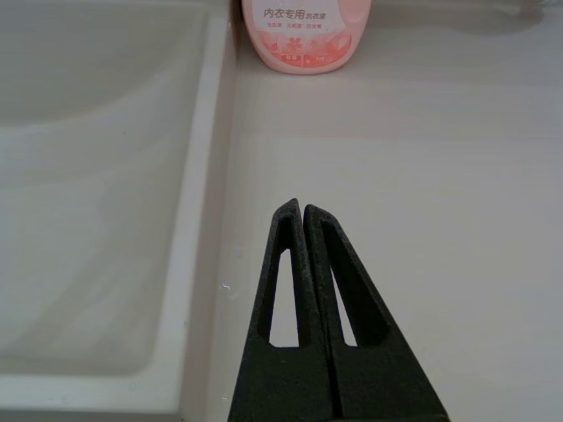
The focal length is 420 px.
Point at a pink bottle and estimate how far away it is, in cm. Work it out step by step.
Pixel: (306, 35)
Endpoints: (249, 37), (361, 37)
Span in the image = 361 - 249 = 112 px
Actual span: about 9.8 cm
Distance = focal length * actual span / span in the image = 420 * 9.8 / 112 = 36.8 cm
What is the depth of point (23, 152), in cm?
41.2
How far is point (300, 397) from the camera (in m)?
0.073
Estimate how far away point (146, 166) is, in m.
0.355
